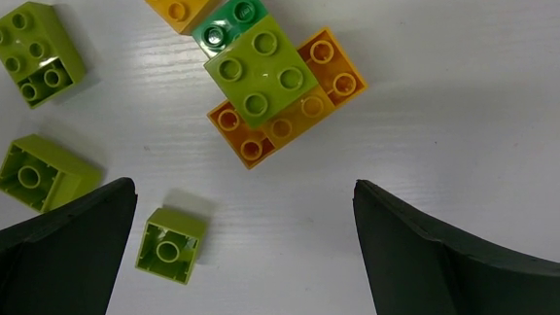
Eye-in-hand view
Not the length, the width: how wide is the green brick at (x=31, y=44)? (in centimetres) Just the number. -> 3.6
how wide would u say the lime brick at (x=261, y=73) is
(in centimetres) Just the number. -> 3.1
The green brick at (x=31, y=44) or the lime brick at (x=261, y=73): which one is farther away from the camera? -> green brick
